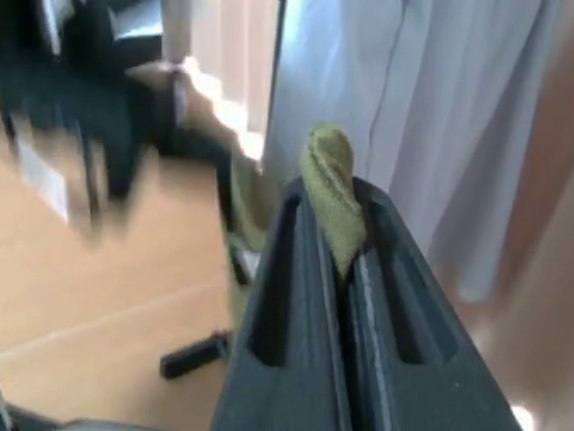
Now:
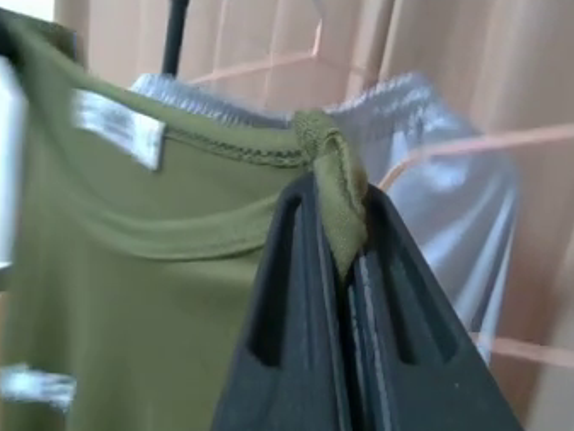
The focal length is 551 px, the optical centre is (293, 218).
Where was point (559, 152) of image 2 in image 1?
out of view
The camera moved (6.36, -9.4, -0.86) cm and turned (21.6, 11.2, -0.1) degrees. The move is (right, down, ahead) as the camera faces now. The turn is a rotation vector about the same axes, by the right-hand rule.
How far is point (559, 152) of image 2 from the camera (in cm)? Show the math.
Same point in image 1: out of view, so can't triangulate
Depth by eye ≈ 47.4 cm
